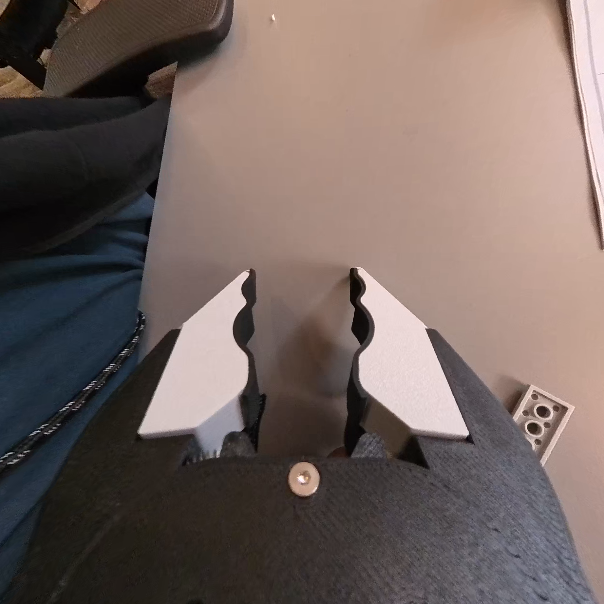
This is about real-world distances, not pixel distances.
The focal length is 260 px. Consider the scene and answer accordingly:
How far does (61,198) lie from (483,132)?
24.8cm

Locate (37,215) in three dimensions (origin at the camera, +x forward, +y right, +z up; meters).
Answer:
(0.151, -0.150, 0.049)

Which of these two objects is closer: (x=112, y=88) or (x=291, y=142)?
(x=291, y=142)

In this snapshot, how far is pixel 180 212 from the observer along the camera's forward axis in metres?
0.207

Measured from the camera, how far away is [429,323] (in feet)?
0.445

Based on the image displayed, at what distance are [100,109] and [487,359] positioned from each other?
310 mm

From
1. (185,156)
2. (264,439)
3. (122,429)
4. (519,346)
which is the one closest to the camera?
(122,429)

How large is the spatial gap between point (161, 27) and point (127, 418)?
323mm

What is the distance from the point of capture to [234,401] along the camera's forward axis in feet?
0.226

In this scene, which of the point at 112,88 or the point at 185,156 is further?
the point at 112,88

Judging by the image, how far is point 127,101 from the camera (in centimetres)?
22.5

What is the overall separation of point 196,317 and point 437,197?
0.142 meters

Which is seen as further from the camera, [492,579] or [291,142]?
[291,142]

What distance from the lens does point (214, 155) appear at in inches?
8.25

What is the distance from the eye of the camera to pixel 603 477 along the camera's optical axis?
104 mm

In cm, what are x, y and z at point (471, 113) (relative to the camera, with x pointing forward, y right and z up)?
(15.1, 9.9, 11.0)

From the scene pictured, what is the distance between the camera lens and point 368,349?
0.086 m

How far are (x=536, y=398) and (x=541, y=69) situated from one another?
178 mm

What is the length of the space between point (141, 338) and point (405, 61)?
264 millimetres

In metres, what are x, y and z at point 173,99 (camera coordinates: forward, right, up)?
(0.240, -0.117, 0.186)

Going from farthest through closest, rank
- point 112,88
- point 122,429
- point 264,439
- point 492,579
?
point 112,88 → point 264,439 → point 122,429 → point 492,579

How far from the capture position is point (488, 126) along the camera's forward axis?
14.7 centimetres

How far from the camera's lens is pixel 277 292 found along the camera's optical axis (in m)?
0.167
